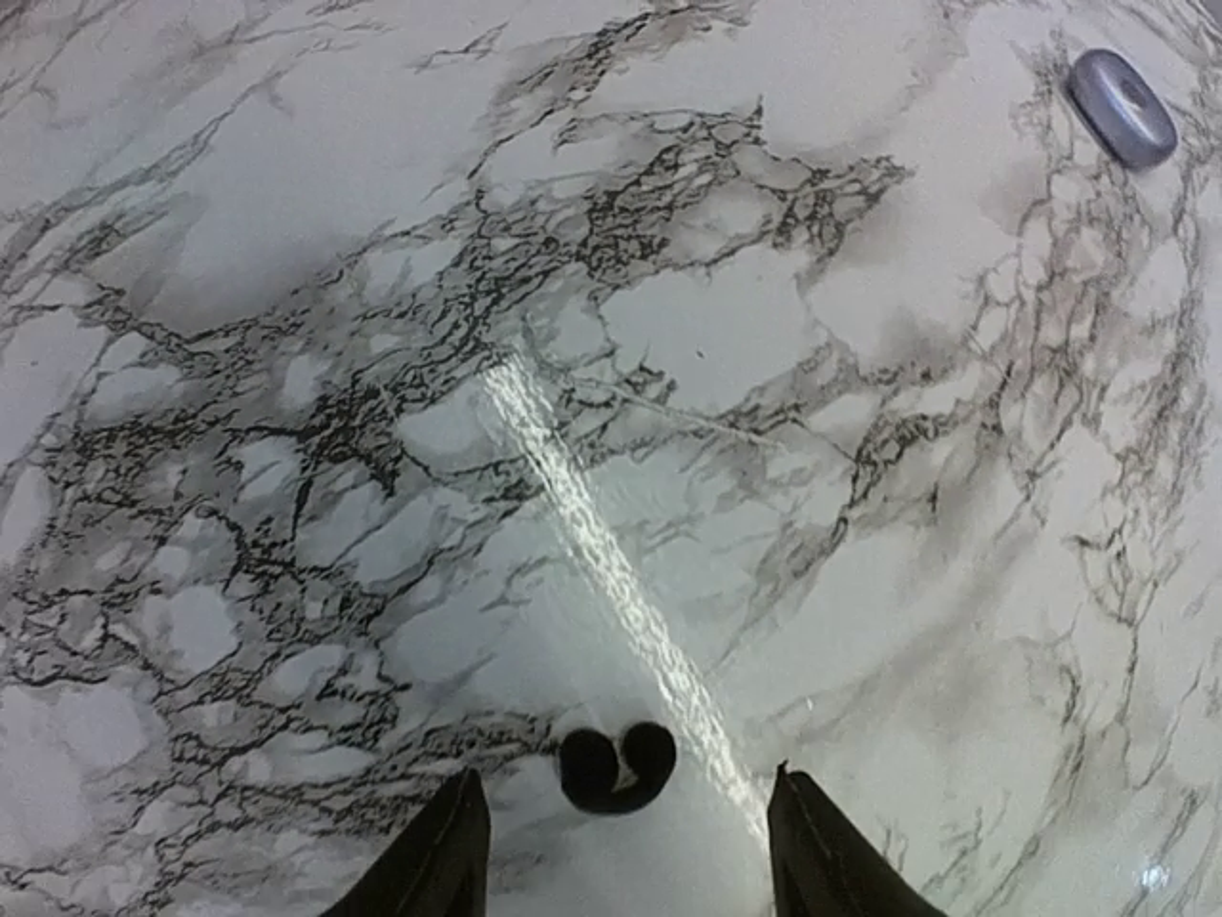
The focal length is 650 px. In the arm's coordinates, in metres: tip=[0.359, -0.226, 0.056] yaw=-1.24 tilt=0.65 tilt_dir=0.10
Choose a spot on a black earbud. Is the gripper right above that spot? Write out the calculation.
Black earbud: pixel (587, 753)
Where the gripper would land: (595, 746)
Error right in the picture ~ -0.003 m
Error up in the picture ~ -0.001 m
Picture right, in the arm's axes = (cos(yaw), sin(yaw)) = (cos(-1.24), sin(-1.24)) = (0.325, -0.946)
Picture up, in the arm's axes = (-sin(yaw), cos(yaw)) = (0.946, 0.325)
Move = error right * picture right + error up * picture up = -0.003 * (0.325, -0.946) + (-0.001) * (0.946, 0.325) = (-0.002, 0.003) m
New position = tip + move = (0.359, -0.226) + (-0.002, 0.003) = (0.357, -0.223) m
Length of the move = sqrt((-0.002)**2 + 0.003**2) = 0.004 m
Lined up (within 0.02 m)? 0.004 < 0.02, so yes
